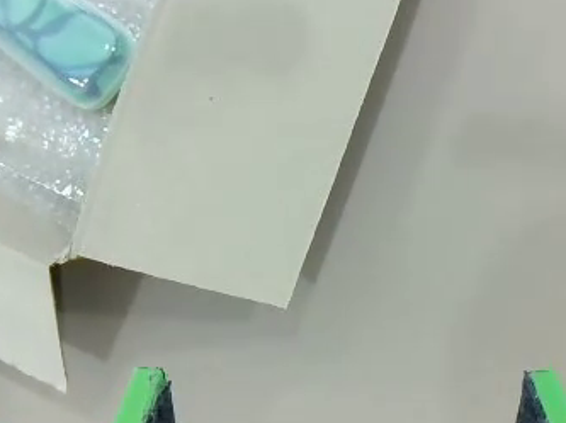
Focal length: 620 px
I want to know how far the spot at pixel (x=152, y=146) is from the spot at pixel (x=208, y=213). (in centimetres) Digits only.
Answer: 4.7
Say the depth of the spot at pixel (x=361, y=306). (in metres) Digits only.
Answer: 0.391
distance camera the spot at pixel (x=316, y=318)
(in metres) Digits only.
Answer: 0.396
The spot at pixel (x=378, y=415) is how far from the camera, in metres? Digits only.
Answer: 0.392
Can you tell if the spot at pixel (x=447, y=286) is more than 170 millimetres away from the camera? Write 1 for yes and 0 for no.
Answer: 1
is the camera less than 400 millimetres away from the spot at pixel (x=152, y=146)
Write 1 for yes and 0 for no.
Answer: 1
